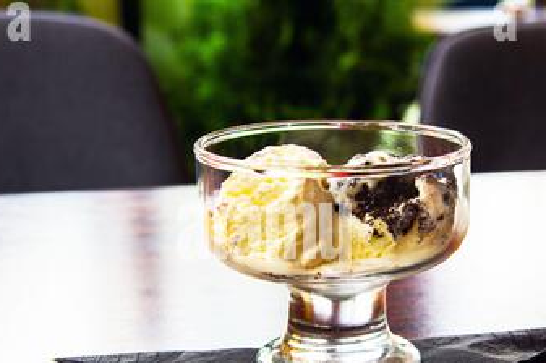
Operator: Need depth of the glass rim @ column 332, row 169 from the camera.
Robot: 0.547 meters
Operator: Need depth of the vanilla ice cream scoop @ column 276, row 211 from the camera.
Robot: 0.553 meters
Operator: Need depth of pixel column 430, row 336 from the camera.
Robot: 0.631 meters
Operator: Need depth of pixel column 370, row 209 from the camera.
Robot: 0.552 meters
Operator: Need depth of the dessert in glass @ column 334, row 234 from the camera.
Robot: 0.550 meters
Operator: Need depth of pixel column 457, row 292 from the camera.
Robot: 0.685 meters
